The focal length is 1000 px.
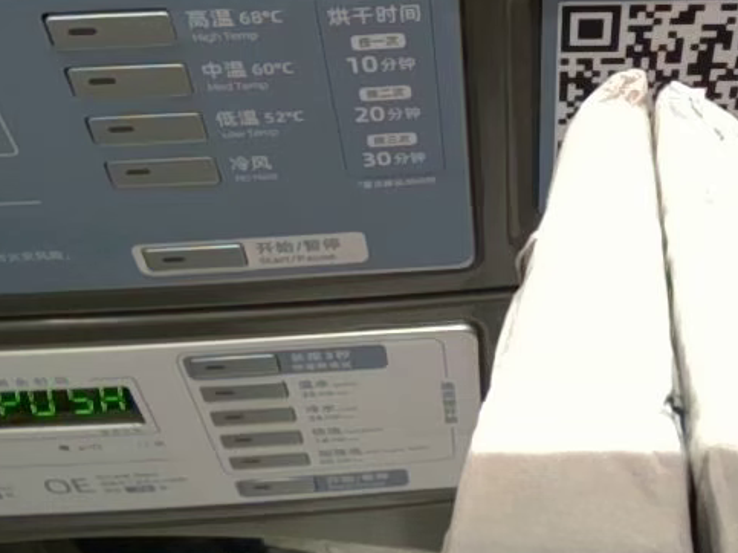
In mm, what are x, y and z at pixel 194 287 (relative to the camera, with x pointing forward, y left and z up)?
(312, 49, -2)

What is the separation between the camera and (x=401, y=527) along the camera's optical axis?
43.3cm

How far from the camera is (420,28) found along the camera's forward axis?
23.3 cm

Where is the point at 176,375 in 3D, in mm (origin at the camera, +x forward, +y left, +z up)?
(346, 59, -31)

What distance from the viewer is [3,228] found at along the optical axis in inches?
11.50

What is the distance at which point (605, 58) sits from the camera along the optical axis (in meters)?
0.244

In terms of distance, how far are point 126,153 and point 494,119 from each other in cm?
9.4

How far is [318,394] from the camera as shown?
35.3cm

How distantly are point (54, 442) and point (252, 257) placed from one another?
4.99 inches

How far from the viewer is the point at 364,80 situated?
0.246m

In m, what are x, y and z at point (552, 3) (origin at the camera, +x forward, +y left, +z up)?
(0.230, -0.043, 0.064)

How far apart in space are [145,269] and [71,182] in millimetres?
36

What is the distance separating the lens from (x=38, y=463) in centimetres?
39.1

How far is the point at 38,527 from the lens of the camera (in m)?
0.434

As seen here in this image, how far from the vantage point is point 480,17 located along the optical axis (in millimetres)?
232
